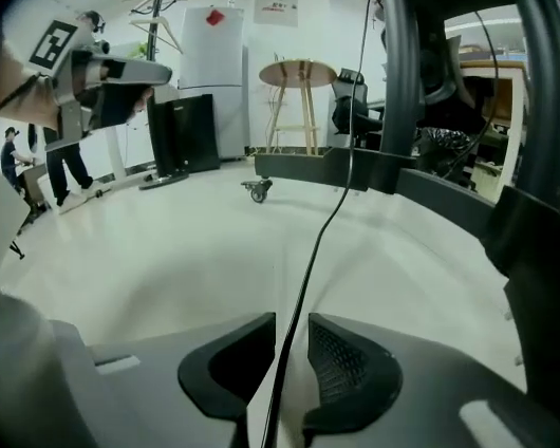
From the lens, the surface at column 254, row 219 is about 32.7 cm away.
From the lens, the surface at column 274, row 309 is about 14.3 cm away.
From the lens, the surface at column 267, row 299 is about 15.3 cm away.
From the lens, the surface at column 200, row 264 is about 20.3 cm away.
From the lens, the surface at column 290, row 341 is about 12.0 cm away.
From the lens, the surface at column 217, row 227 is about 30.0 cm away.
